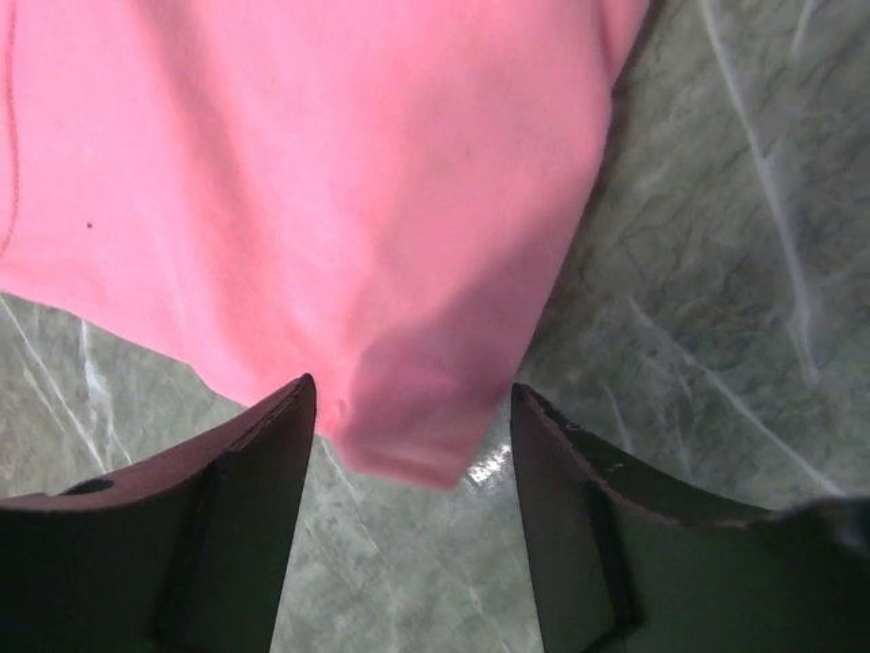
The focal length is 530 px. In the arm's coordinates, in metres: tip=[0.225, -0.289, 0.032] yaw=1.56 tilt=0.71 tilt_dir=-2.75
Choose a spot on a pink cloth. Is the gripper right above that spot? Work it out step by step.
Pink cloth: at (331, 189)
Where the gripper would land: (418, 387)
Gap right in the picture ~ -0.028 m
Gap up in the picture ~ 0.056 m
Picture right, in the arm's axes = (cos(yaw), sin(yaw)) = (cos(1.56), sin(1.56)) = (0.011, 1.000)
Picture up, in the arm's axes = (-sin(yaw), cos(yaw)) = (-1.000, 0.011)
Move = gap right * picture right + gap up * picture up = -0.028 * (0.011, 1.000) + 0.056 * (-1.000, 0.011) = (-0.056, -0.027) m
New position = tip + move = (0.225, -0.289) + (-0.056, -0.027) = (0.169, -0.316) m
Distance to move = sqrt((-0.056)**2 + (-0.027)**2) = 0.062 m
Lined up (within 0.02 m)? 0.062 >= 0.02, so no
